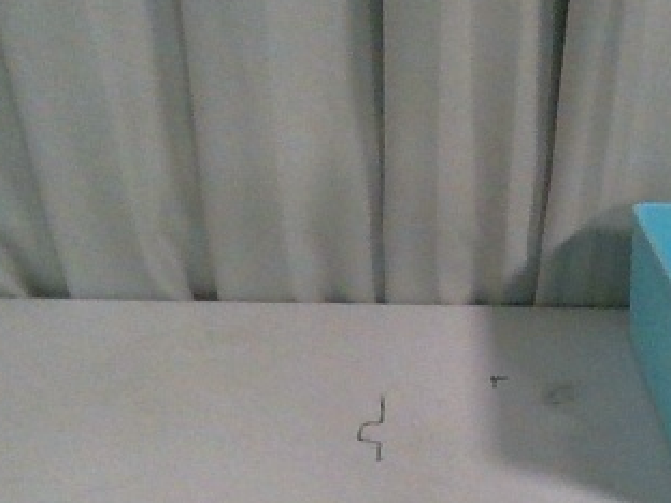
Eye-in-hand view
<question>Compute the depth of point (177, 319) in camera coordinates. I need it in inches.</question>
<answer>26.9</answer>
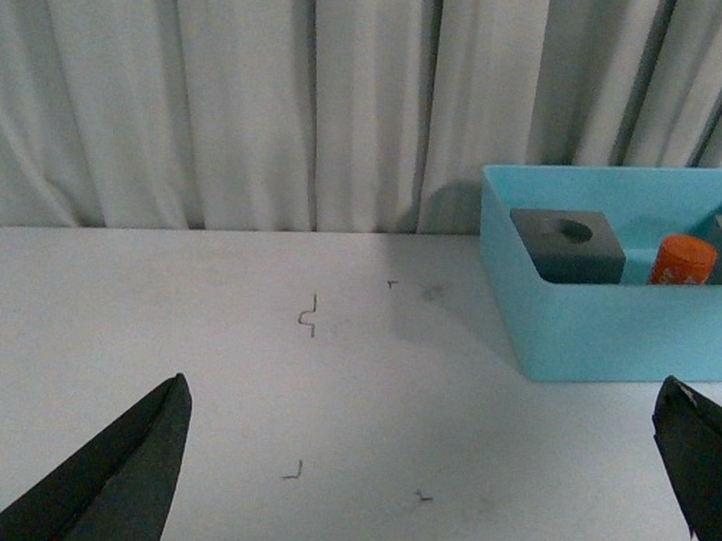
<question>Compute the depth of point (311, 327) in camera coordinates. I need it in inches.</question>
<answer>21.2</answer>
